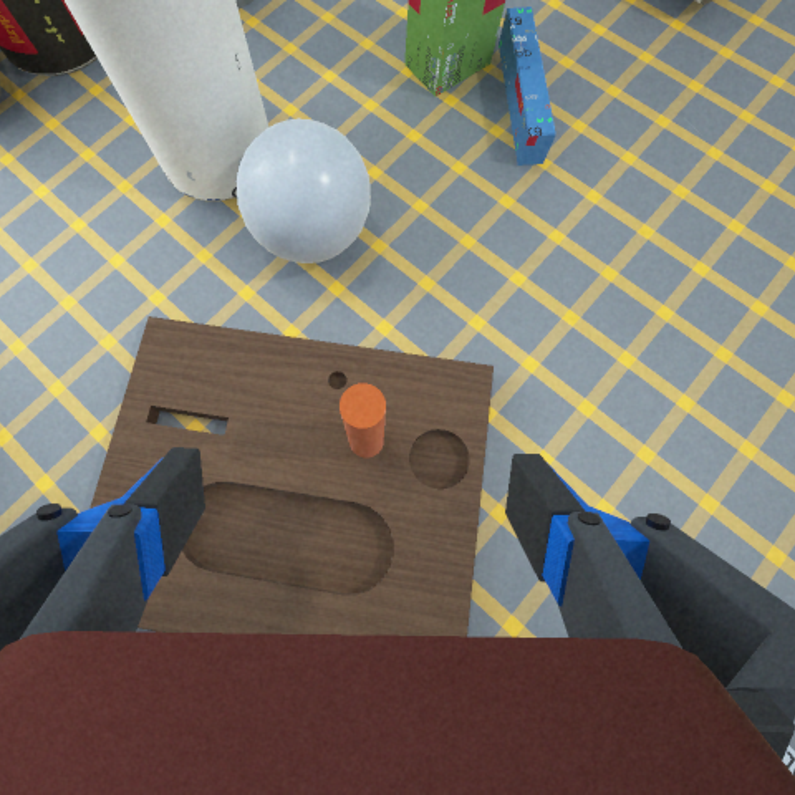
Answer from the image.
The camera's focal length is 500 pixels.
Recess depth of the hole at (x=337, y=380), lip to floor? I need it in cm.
0.6 cm

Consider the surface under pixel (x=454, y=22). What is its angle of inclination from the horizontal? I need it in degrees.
90 degrees

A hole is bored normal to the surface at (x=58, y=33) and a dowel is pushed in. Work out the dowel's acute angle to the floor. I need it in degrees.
0 degrees

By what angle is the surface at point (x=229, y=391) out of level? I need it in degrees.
0 degrees

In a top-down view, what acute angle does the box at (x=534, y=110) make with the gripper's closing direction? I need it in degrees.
86 degrees

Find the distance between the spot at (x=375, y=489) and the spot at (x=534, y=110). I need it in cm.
22.4 cm

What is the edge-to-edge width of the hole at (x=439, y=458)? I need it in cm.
2.8 cm

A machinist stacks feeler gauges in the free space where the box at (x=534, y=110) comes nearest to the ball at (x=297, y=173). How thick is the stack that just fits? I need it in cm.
9.4 cm

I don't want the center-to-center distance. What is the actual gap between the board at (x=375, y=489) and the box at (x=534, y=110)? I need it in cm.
13.0 cm

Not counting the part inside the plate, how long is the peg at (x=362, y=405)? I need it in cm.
6.6 cm

